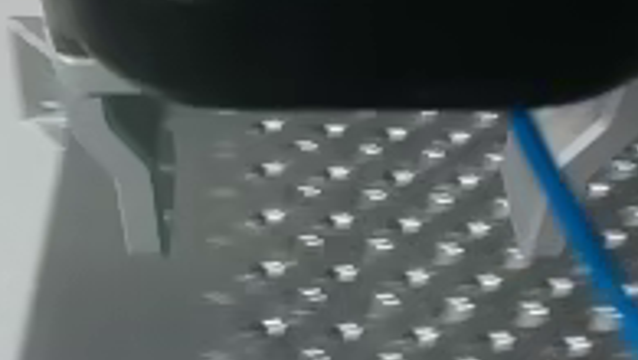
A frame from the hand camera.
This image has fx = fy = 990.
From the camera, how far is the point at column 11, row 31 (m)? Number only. 0.368
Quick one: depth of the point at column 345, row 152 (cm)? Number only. 30.9
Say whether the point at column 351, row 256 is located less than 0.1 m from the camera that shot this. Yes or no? no
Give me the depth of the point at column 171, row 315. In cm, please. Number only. 25.7
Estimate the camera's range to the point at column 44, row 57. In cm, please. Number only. 35.9
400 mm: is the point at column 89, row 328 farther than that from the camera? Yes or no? no
